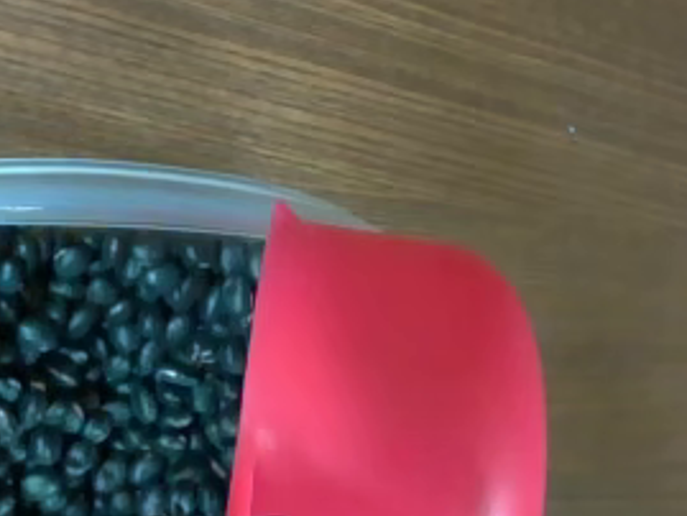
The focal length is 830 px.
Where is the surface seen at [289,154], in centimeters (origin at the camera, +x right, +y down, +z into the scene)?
(-1.8, -3.3, 26.5)

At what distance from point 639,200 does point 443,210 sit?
101 millimetres

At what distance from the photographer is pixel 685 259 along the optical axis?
0.376 metres

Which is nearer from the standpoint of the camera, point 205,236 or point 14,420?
point 14,420

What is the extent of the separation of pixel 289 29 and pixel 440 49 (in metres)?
0.060

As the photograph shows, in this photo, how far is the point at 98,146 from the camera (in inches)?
9.07

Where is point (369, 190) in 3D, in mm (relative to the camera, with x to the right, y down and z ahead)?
(7, -23, 283)

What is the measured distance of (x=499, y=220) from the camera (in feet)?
1.038

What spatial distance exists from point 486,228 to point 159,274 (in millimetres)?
153

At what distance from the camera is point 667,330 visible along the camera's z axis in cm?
37.6

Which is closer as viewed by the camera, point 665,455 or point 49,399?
point 49,399

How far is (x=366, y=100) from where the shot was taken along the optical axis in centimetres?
27.8

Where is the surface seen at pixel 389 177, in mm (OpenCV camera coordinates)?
(14, -27, 287)

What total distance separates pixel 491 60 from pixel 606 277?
0.105m

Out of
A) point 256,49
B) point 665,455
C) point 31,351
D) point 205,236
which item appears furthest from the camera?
point 665,455

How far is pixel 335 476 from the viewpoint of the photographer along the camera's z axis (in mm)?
111

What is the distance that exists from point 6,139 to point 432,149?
14.6 centimetres

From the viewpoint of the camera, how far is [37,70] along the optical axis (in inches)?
8.59

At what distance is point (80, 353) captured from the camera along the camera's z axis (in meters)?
0.188

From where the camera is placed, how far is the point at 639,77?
34.7 centimetres

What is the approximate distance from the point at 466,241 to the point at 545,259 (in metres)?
0.040

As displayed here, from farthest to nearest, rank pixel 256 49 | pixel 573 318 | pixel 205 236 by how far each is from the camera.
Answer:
pixel 573 318
pixel 256 49
pixel 205 236
